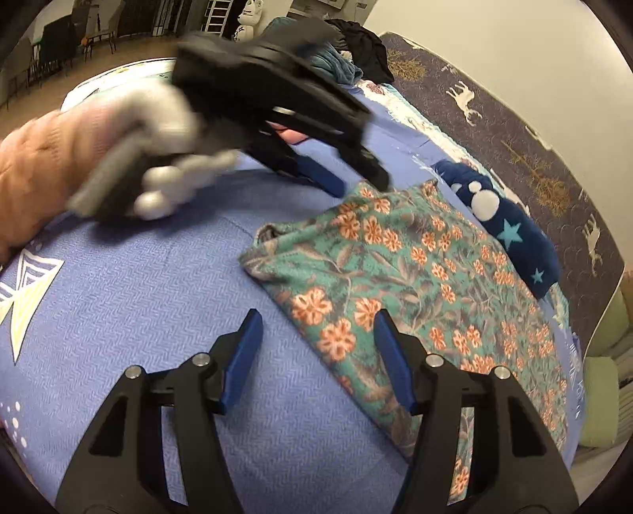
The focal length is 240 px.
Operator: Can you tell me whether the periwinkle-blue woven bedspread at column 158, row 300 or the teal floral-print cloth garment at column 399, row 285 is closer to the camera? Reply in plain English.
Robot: Going with the periwinkle-blue woven bedspread.
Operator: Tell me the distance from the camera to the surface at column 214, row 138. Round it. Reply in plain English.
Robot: Maybe 12 centimetres.
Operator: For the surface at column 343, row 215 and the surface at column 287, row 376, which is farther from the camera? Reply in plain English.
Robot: My answer is the surface at column 343, row 215.
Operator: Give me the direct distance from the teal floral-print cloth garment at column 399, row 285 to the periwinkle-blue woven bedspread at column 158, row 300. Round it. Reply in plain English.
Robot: I'd say 14 centimetres.
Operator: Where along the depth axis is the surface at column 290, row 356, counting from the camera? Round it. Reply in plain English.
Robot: Roughly 11 centimetres.
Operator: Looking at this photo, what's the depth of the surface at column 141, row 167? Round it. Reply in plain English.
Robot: It's about 10 centimetres away.
